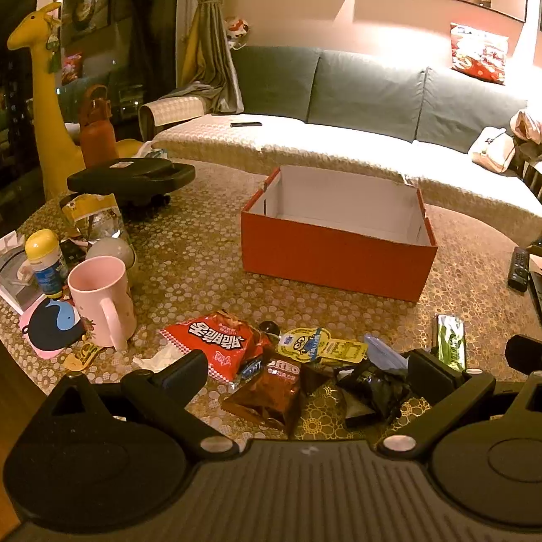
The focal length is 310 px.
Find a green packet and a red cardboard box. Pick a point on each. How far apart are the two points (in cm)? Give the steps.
Green packet: pixel (447, 328), depth ~ 39.1 cm
Red cardboard box: pixel (299, 230), depth ~ 40.8 cm
Gap across the image ~ 24.0 cm
Depth gap = 40.8 - 39.1 = 1.7 cm
Distance = sqrt(gap across the image**2 + depth gap**2) = sqrt(24.0**2 + 1.7**2) = 24.1 cm
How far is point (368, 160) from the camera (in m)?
1.158
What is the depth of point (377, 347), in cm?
30.8
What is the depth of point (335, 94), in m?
1.535
